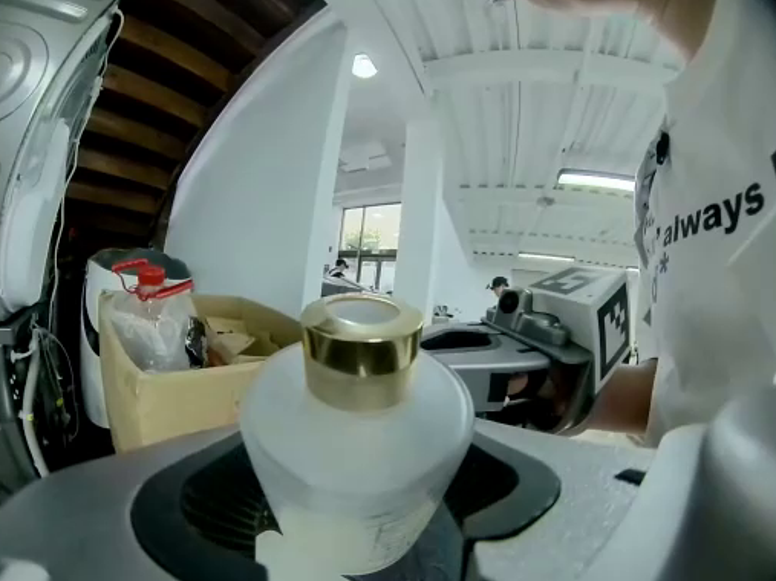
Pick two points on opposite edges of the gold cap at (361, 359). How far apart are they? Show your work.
Actual size ≈ 4.0 cm
Opposite edges: (361, 294), (361, 410)
Size in pixels = 410 − 294 = 116 px
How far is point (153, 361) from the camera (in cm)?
40.4
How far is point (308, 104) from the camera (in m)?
0.856
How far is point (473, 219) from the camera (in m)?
3.967
